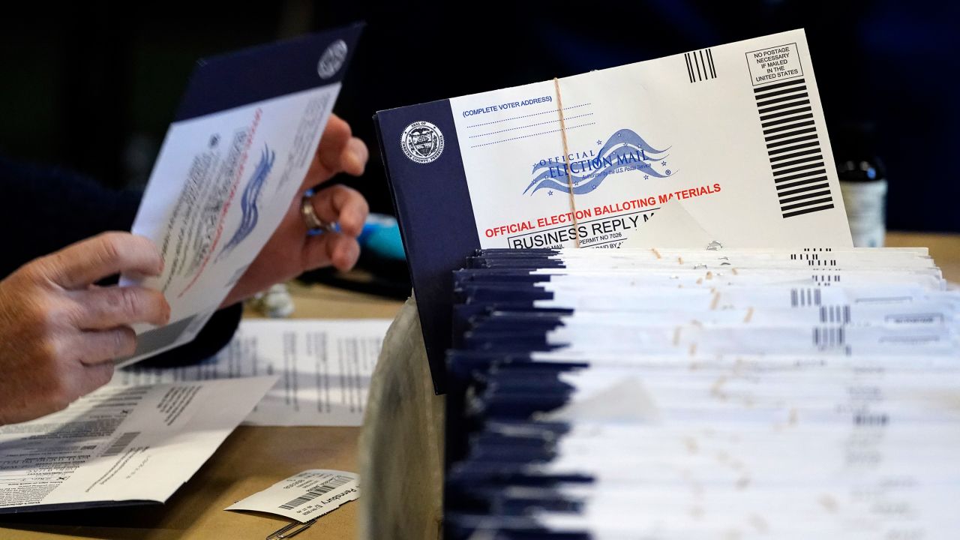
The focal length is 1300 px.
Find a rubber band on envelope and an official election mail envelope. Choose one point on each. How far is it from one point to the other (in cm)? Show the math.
Rubber band on envelope: pixel (566, 161), depth ≈ 66.6 cm
Official election mail envelope: pixel (613, 164), depth ≈ 66.9 cm
Difference in the image plane ≈ 2.4 cm
Depth difference = 66.9 − 66.6 = 0.3 cm
Distance = √(difference in the image plane² + depth difference²) = √(2.4² + 0.3²) = 2.4 cm
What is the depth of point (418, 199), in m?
0.647
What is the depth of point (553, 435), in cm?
52.8
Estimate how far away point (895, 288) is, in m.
0.577
